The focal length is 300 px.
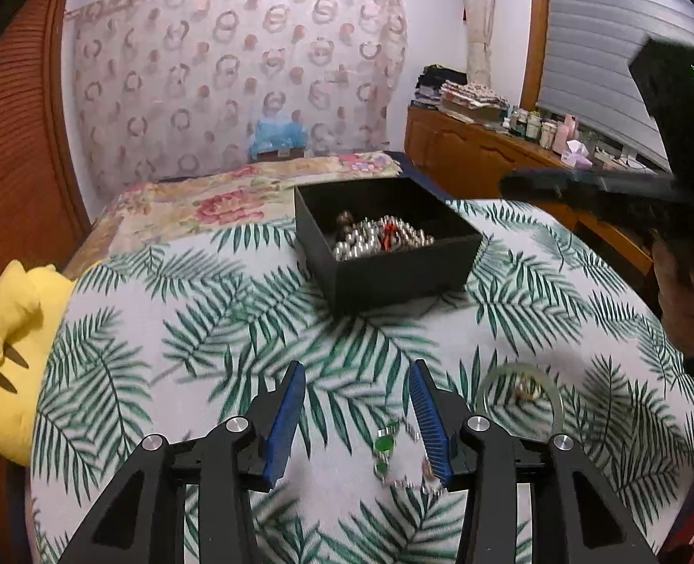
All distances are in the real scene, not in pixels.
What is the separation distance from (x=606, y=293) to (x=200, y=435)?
0.441 metres

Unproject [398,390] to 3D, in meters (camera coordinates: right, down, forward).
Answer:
(0.033, 0.070, 0.181)

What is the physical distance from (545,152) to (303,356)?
5.320ft

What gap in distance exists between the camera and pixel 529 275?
281 millimetres

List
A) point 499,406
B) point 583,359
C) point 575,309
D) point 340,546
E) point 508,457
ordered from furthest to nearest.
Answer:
1. point 575,309
2. point 583,359
3. point 499,406
4. point 340,546
5. point 508,457

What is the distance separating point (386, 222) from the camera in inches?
11.16

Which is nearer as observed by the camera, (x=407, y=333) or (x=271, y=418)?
(x=271, y=418)

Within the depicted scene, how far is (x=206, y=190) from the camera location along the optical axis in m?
1.123

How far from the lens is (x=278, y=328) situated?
21.6 centimetres

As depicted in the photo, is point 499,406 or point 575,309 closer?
point 499,406

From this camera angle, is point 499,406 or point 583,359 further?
point 583,359

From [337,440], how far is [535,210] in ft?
1.531

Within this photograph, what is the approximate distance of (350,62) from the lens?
1622 millimetres

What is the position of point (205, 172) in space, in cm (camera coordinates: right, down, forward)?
(-99.2, -77.2, 179.7)

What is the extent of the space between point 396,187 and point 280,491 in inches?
11.68

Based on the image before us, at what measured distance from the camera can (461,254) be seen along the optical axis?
0.226m

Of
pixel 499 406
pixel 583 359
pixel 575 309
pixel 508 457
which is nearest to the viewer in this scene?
pixel 508 457

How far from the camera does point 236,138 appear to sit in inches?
68.71

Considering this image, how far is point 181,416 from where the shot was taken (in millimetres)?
154

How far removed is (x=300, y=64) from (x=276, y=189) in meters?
1.168

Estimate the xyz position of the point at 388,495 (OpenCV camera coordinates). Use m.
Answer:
(0.022, 0.115, 0.129)

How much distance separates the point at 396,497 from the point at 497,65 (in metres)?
2.353

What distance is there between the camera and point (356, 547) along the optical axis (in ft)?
0.344
